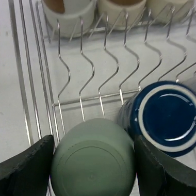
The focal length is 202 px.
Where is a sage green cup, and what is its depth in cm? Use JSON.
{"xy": [94, 172], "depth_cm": 12.4}
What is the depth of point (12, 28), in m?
0.329
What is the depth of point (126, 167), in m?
0.123
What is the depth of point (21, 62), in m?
0.320
